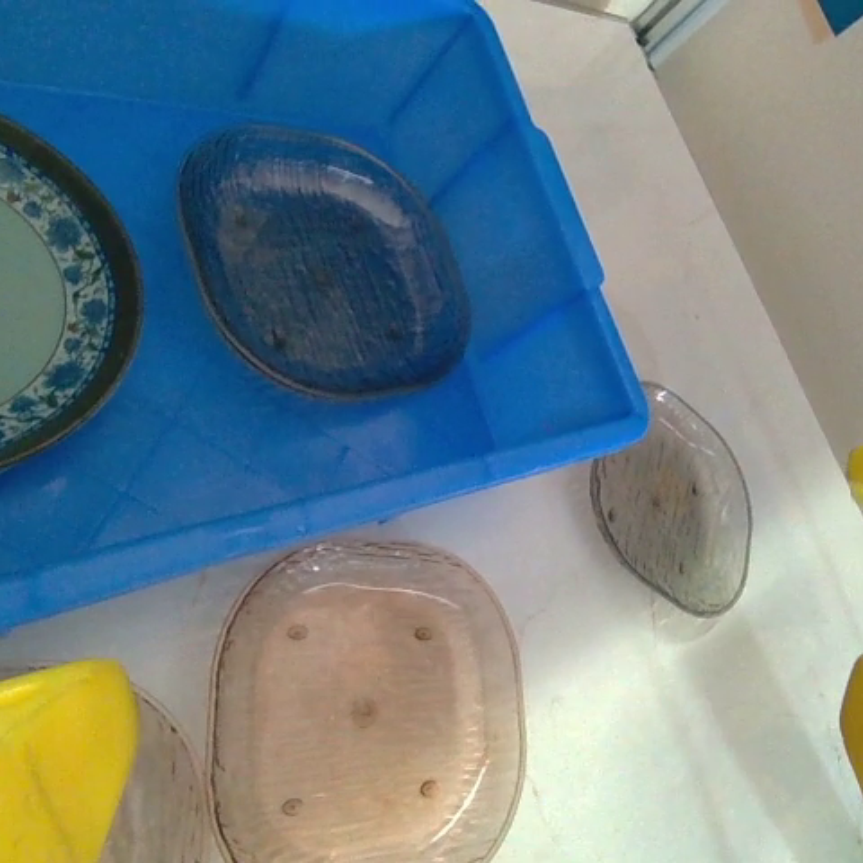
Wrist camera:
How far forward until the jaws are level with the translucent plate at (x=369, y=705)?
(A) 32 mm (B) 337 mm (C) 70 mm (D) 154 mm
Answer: (D) 154 mm
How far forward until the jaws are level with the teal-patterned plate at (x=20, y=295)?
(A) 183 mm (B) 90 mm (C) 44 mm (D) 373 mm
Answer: (A) 183 mm
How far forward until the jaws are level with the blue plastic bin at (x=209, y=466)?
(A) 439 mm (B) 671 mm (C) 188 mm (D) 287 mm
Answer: (C) 188 mm
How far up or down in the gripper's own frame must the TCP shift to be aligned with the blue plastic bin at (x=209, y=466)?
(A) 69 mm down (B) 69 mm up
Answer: (A) 69 mm down
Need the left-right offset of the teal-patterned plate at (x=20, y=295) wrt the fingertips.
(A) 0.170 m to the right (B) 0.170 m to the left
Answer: (B) 0.170 m to the left
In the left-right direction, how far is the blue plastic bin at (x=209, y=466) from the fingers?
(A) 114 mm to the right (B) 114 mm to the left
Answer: (B) 114 mm to the left
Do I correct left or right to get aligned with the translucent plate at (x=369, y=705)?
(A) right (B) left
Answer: (B) left
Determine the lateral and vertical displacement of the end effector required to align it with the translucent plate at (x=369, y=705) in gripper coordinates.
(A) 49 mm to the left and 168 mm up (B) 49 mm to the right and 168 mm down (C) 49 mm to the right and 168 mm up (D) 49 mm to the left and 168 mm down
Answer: (D) 49 mm to the left and 168 mm down
